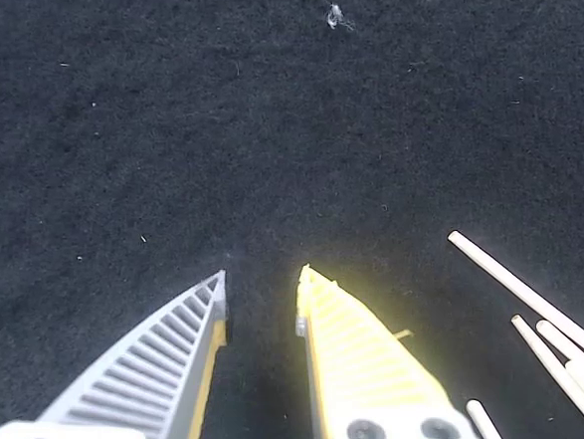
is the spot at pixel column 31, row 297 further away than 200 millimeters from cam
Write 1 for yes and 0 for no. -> 0
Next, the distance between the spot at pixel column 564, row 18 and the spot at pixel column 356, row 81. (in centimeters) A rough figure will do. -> They're about 11 centimeters apart.
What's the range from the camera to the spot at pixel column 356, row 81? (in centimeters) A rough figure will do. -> Estimated at 19 centimeters.
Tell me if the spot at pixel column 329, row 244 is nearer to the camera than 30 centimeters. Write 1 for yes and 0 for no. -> 1
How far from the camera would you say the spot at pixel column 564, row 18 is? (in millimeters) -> The depth is 216 millimeters.
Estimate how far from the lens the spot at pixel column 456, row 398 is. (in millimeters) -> Somewhere near 170 millimeters.
